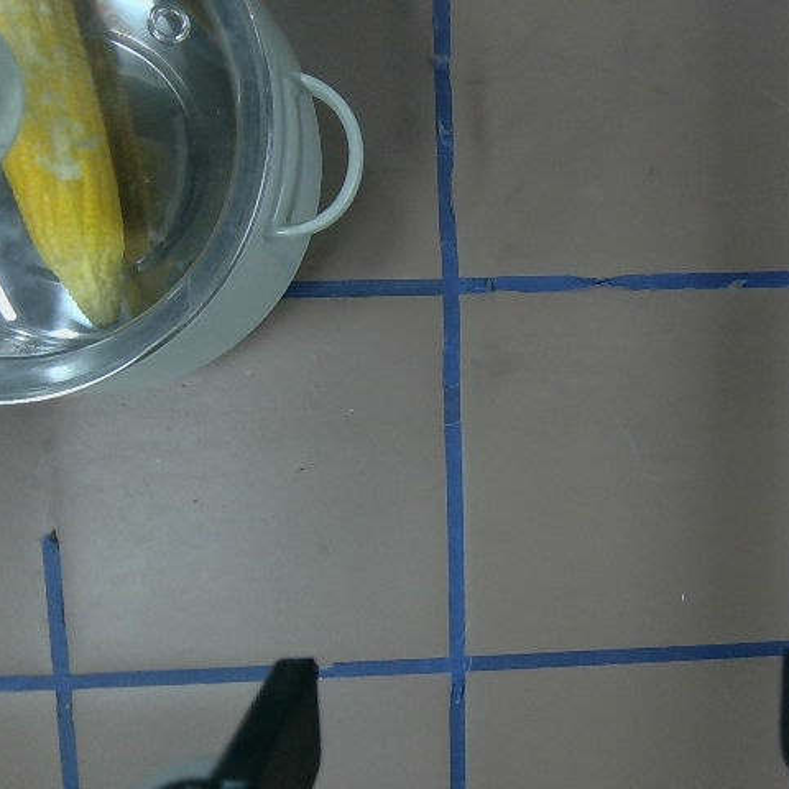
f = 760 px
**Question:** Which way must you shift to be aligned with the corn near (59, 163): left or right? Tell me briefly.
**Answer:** The answer is left.

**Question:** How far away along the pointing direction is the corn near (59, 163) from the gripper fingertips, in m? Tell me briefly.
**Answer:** I'd say 0.206 m.

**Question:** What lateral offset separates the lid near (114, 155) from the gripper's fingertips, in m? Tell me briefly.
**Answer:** Roughly 0.201 m to the left.

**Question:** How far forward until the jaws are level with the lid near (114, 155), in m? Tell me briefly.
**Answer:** Roughly 0.238 m.

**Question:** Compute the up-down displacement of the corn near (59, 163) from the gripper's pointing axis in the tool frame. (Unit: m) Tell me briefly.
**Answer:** 0.147 m up relative to the gripper axis.

